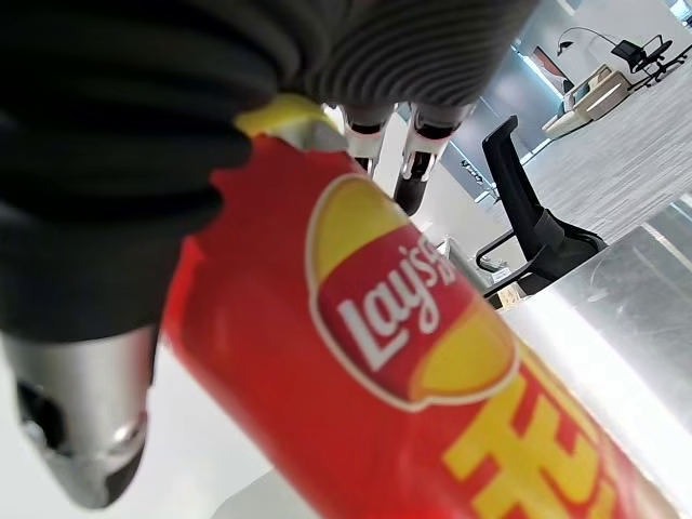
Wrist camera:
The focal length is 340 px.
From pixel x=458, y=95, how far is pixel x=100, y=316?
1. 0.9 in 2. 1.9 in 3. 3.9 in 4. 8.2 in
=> 3.
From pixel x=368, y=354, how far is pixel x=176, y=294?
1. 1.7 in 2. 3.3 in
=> 1.
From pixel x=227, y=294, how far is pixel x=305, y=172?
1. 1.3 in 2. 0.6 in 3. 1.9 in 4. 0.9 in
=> 1.
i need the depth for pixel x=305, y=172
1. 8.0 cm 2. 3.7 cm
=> 1.
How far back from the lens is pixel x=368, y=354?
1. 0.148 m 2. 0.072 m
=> 2.
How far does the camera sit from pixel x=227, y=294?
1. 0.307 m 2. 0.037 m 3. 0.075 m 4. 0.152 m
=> 3.
